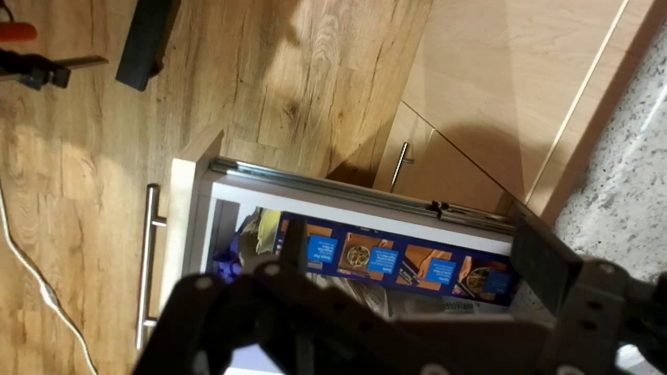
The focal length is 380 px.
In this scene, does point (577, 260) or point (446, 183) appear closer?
point (577, 260)

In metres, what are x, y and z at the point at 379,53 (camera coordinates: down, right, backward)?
(-0.384, 0.123, -1.085)

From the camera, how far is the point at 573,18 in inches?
16.08

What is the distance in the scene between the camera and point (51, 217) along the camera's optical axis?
1.19 metres

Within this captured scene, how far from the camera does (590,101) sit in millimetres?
358

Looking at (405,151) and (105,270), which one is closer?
(405,151)

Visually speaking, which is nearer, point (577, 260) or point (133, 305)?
point (577, 260)

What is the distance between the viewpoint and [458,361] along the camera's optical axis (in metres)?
0.08

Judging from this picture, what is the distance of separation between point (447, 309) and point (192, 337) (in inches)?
16.37

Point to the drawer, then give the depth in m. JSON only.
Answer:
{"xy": [177, 219], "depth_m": 0.331}

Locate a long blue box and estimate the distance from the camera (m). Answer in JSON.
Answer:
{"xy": [375, 258], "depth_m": 0.393}

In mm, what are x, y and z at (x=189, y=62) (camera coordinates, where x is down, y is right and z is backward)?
(-347, -403, -1054)

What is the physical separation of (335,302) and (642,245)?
0.35 meters

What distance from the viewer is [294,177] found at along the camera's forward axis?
0.40m

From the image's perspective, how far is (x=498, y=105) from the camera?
52.9cm

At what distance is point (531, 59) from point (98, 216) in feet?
4.11

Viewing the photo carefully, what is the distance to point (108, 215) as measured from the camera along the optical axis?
1206mm

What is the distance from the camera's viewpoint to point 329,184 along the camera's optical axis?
0.42 meters

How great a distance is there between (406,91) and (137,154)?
2.632 feet
